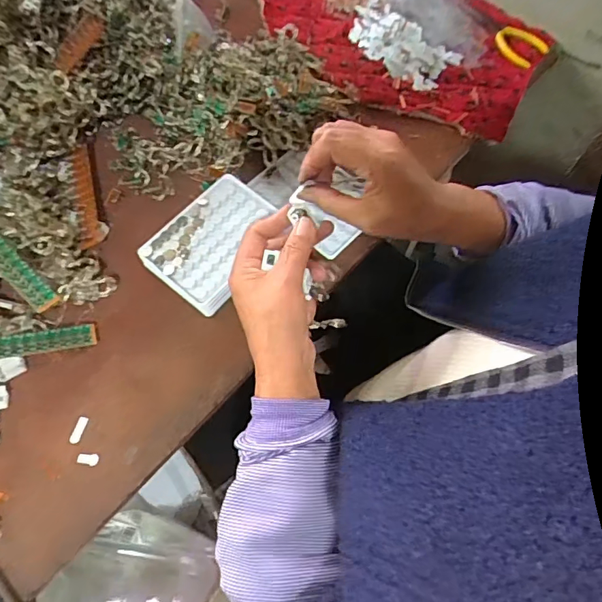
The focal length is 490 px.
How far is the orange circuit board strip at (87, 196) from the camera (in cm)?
51.5
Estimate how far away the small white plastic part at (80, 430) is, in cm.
44.6
